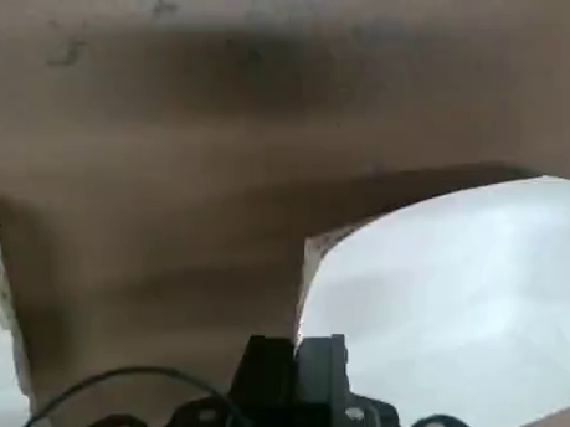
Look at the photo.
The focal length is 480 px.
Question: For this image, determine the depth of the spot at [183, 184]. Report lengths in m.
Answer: The z-distance from the camera to the spot at [183, 184] is 0.184m.

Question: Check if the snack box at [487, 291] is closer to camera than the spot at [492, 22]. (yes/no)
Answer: no

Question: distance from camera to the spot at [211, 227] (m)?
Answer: The spot at [211, 227] is at a depth of 0.192m.

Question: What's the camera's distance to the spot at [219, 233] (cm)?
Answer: Relative to the camera, the spot at [219, 233] sits at a depth of 19.4cm.

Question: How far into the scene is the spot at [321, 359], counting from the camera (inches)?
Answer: The camera is separated from the spot at [321, 359] by 5.1in.

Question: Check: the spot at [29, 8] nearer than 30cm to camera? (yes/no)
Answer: yes

